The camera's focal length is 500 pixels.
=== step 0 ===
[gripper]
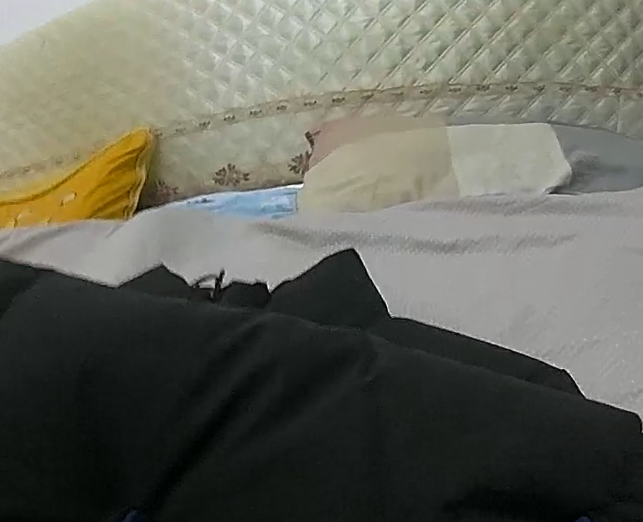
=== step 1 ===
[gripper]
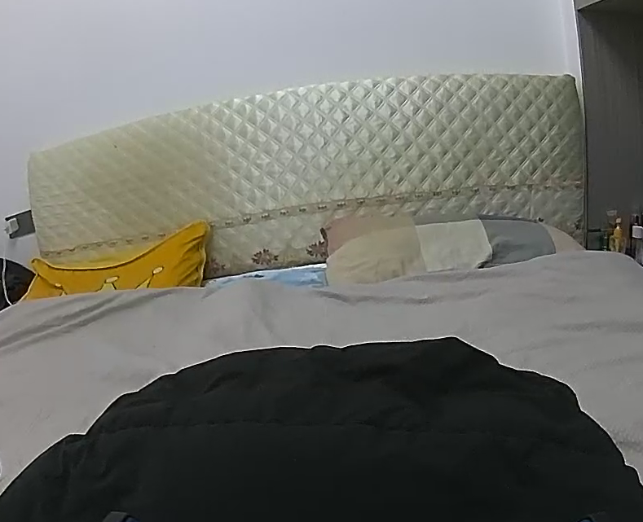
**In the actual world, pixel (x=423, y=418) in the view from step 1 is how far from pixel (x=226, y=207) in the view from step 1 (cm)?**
122.7 cm

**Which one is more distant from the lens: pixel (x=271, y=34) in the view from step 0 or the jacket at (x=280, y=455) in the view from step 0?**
pixel (x=271, y=34) in the view from step 0

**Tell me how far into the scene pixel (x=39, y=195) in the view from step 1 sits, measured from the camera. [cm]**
152.7 cm

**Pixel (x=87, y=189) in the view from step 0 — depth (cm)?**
88.5 cm

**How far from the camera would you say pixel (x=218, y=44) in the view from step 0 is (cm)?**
97.3 cm

